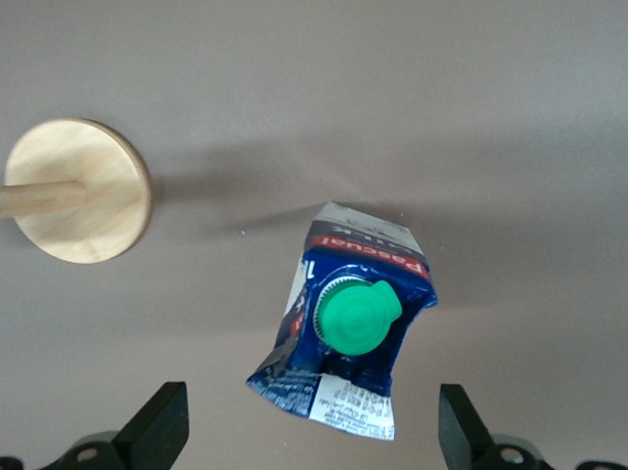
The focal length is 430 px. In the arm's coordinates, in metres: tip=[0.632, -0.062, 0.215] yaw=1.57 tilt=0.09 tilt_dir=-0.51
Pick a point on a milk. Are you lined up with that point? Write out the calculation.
Milk: at (353, 319)
Spot straight below the gripper: (315, 396)
Gap right in the image ≈ 0.016 m
Gap up in the image ≈ 0.032 m
Image right, in the arm's axes = (cos(yaw), sin(yaw)) = (cos(1.57), sin(1.57)) = (0.001, 1.000)
Image up, in the arm's axes = (-sin(yaw), cos(yaw)) = (-1.000, 0.001)
Move = gap right × image right + gap up × image up = 0.016 × (0.001, 1.000) + 0.032 × (-1.000, 0.001) = (-0.032, 0.016) m
New position = tip + move = (0.632, -0.062) + (-0.032, 0.016) = (0.600, -0.046) m
Length of the move = √((-0.032)² + 0.016²) = 0.036 m
Lined up (within 0.02 m)? 0.036 ≥ 0.02, so no
